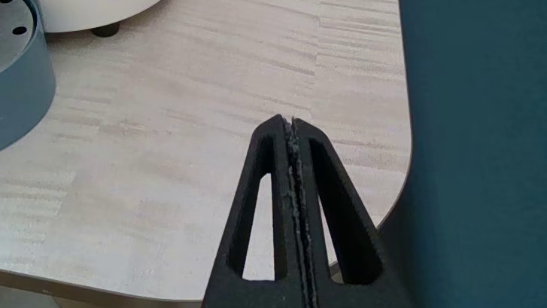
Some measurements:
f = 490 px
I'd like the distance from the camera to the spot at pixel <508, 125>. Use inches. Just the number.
30.3
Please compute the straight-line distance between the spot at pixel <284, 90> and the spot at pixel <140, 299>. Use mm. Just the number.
170
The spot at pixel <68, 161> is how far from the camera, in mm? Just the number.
269
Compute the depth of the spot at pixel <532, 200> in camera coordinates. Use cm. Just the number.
68.3
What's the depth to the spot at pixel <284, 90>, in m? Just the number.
0.331
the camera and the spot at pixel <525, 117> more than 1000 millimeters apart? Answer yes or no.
No
